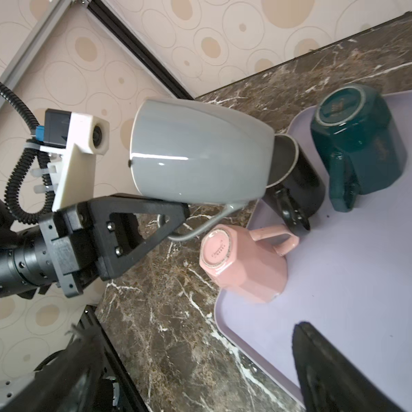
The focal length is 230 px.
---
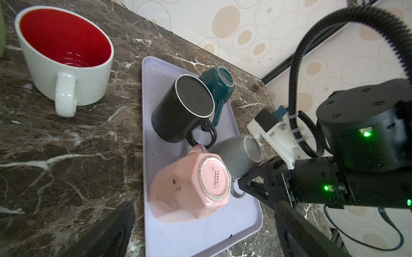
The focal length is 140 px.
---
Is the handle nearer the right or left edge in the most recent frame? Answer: left
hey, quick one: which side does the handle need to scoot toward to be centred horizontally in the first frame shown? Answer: left
